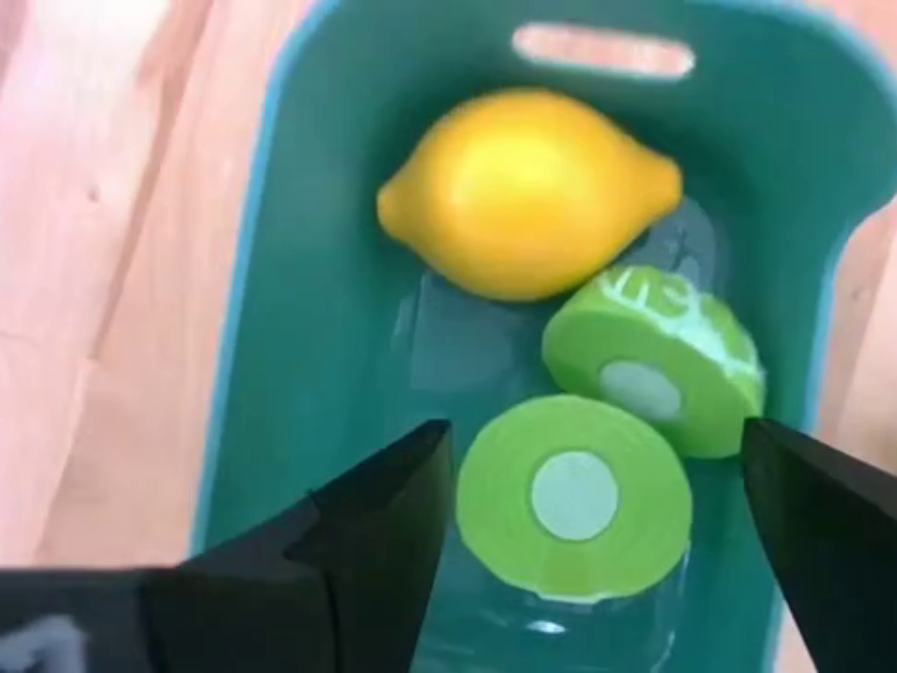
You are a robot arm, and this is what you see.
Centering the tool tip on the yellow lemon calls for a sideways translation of 1.3cm to the left.
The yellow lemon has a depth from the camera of 11.3cm.
